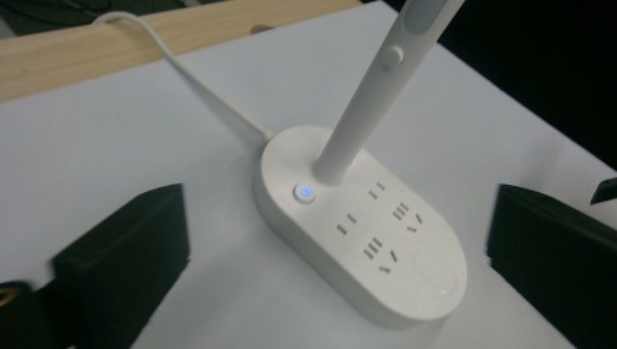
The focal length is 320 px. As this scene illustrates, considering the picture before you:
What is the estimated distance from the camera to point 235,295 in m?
0.200

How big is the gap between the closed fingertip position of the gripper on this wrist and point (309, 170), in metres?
0.125

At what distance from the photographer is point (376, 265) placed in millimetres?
209

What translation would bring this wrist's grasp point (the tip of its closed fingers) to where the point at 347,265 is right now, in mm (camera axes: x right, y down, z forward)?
(15, 52, 91)

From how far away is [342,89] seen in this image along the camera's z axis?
0.364m

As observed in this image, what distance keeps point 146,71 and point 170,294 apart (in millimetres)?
202

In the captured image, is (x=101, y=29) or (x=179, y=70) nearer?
(x=179, y=70)

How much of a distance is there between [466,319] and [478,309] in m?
0.017

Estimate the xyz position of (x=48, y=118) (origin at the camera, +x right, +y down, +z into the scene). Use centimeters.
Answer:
(-19.1, -4.1, 23.0)

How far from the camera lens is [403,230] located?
23.3 cm

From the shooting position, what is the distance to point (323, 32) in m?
0.424

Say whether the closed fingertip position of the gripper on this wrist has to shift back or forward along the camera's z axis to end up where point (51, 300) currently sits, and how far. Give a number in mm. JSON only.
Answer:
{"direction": "back", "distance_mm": 60}

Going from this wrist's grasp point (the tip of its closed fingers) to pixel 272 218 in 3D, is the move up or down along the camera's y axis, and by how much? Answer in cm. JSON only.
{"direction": "down", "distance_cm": 2.6}

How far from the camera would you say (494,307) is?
0.839 ft

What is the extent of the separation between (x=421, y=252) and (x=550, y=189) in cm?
26.4

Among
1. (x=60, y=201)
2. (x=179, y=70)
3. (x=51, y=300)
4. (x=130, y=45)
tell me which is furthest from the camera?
(x=130, y=45)

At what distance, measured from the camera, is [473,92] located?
1.506ft

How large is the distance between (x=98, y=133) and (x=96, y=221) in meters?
0.075

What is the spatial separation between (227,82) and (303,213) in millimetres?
169

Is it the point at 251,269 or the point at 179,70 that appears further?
the point at 179,70

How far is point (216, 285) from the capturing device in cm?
20.0

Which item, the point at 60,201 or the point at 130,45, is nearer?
the point at 60,201

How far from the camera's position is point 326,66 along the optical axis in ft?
1.248

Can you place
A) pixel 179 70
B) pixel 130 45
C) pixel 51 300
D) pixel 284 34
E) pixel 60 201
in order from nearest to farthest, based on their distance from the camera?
1. pixel 51 300
2. pixel 60 201
3. pixel 179 70
4. pixel 130 45
5. pixel 284 34

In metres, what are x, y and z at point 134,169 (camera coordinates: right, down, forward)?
(-0.126, -0.003, 0.228)

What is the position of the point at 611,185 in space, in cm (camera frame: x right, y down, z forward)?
(26.9, 1.0, 27.6)

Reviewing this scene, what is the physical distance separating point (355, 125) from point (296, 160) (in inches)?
2.60
